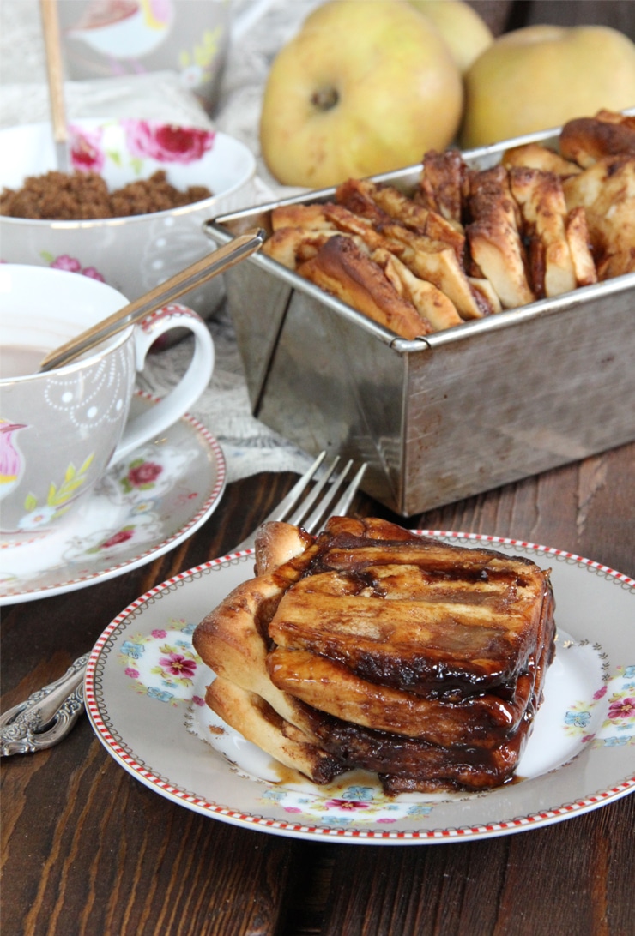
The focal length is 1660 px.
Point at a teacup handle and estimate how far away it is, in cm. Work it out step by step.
Pixel: (181, 389)
Opposite edges: (111, 465), (190, 309)
Span in the image = √((190 - 111)² + (465 - 309)²) = 175 px
Real span ≈ 5.7 cm
Distance = focal length × real span / span in the image = 1660 × 5.7 / 175 = 54.1 cm
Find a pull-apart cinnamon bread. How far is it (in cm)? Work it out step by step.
Pixel: (382, 654)
Opposite edges: (194, 634), (545, 671)
Span in the image = √((545 - 194)² + (671 - 634)²) = 353 px
Real span ≈ 8.7 cm
Distance = focal length × real span / span in the image = 1660 × 8.7 / 353 = 40.9 cm
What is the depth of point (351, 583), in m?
0.419
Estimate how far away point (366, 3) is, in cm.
73.1
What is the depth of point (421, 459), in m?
0.518
